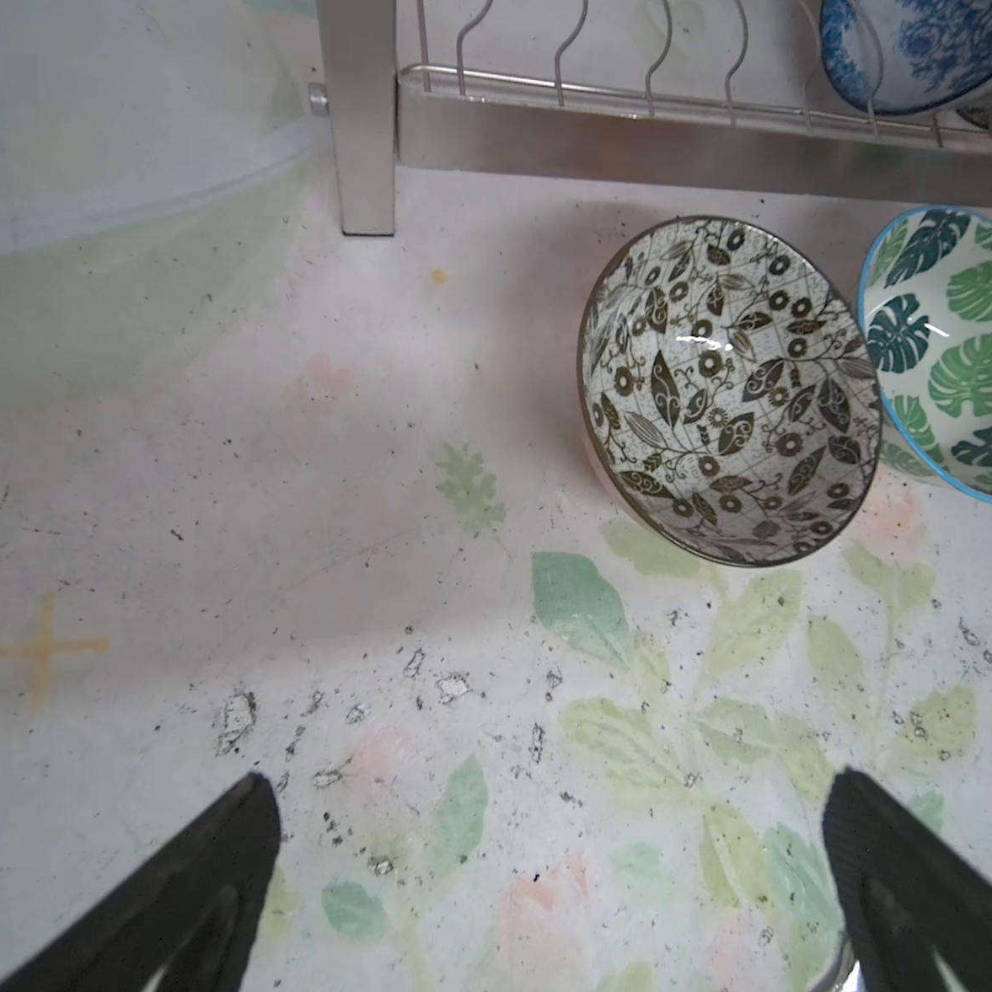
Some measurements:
Query: Would tapping the dish rack near (819,158) from the right move it closer to the middle of the image?
Result: Yes.
Query: If every pixel's x were replaced by width minus x, which side would the black-and-white floral bowl near (726,386) land on, right or left?
Result: Left.
